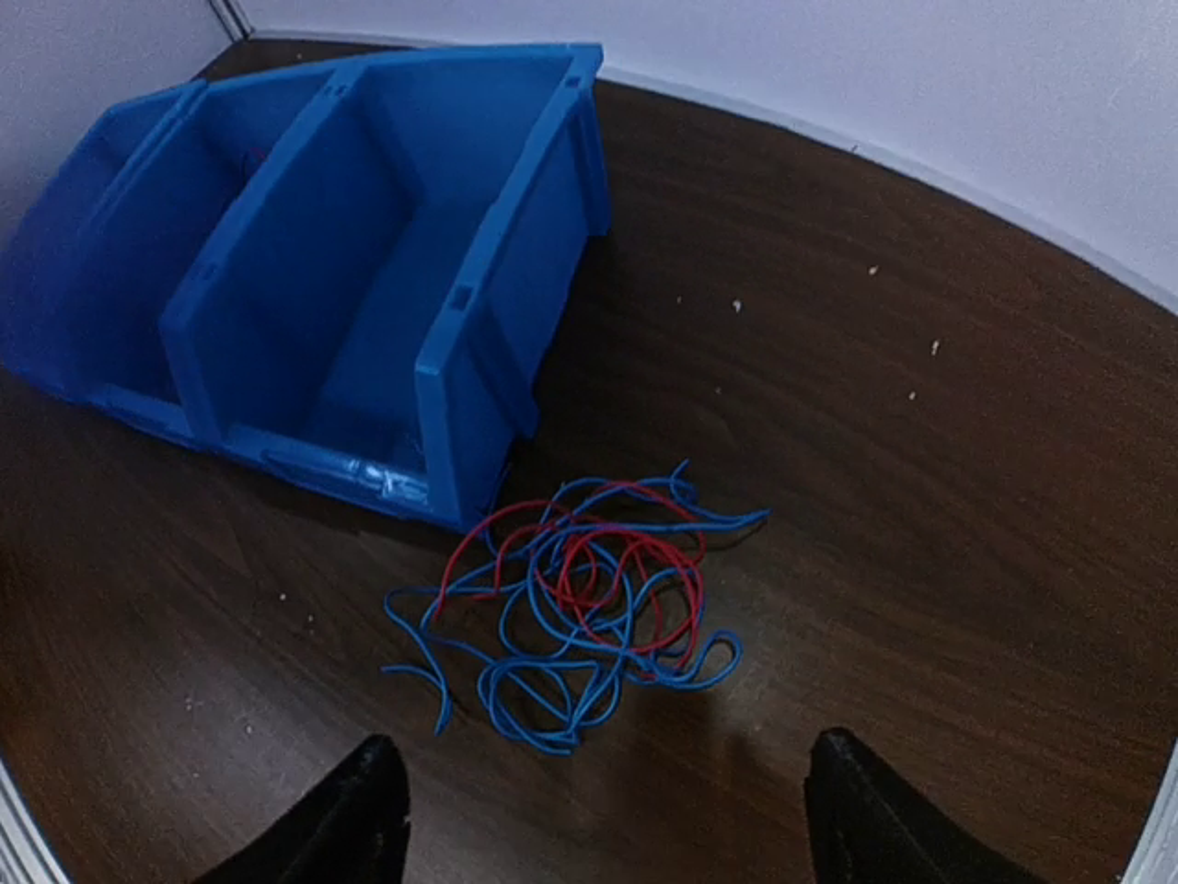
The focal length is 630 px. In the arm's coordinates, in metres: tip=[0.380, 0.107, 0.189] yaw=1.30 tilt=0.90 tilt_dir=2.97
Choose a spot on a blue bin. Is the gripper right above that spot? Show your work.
Blue bin: pixel (328, 267)
Spot straight below the gripper: (660, 751)
Gap right in the image ≈ -0.173 m
Gap up in the image ≈ 0.246 m
Image right, in the arm's axes = (cos(yaw), sin(yaw)) = (cos(1.30), sin(1.30)) = (0.267, 0.964)
Image up, in the arm's axes = (-sin(yaw), cos(yaw)) = (-0.964, 0.267)
Move = gap right × image right + gap up × image up = -0.173 × (0.267, 0.964) + 0.246 × (-0.964, 0.267) = (-0.283, -0.101) m
Goal = tip + move = (0.380, 0.107) + (-0.283, -0.101) = (0.097, 0.006) m
Length of the move = √((-0.283)² + (-0.101)²) = 0.300 m
Lined up (within 0.02 m)? 0.300 ≥ 0.02, so no
